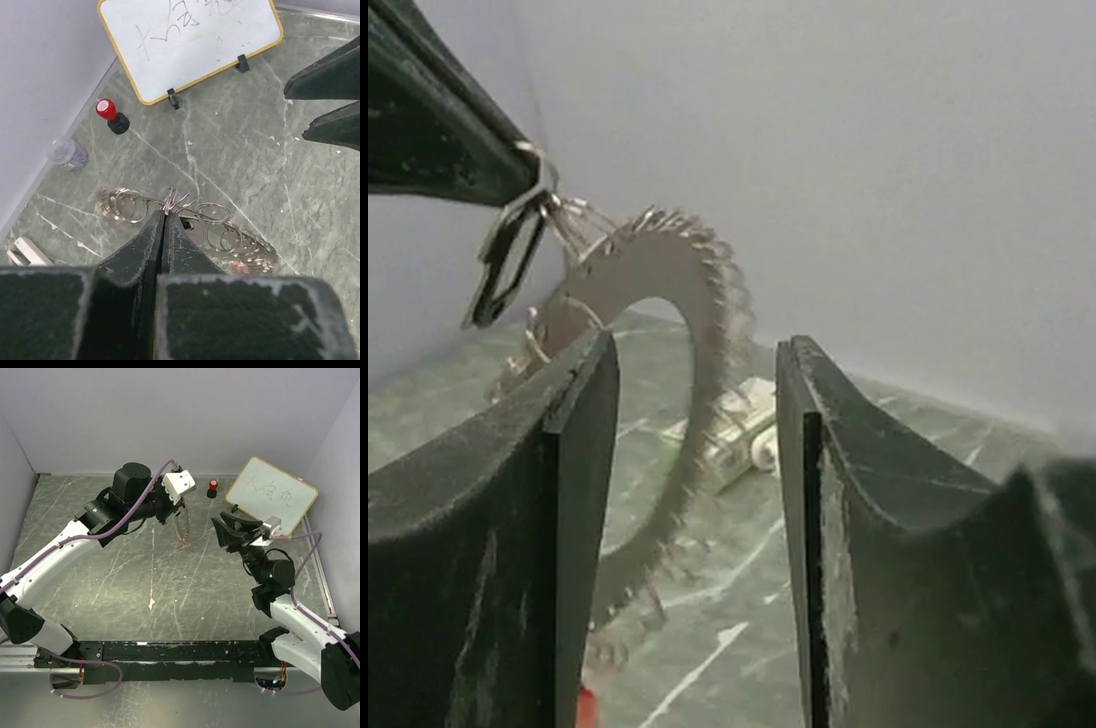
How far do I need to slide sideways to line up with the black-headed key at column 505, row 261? Looks like 5.8 cm left.
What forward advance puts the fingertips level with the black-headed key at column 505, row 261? Estimated 6.0 cm.
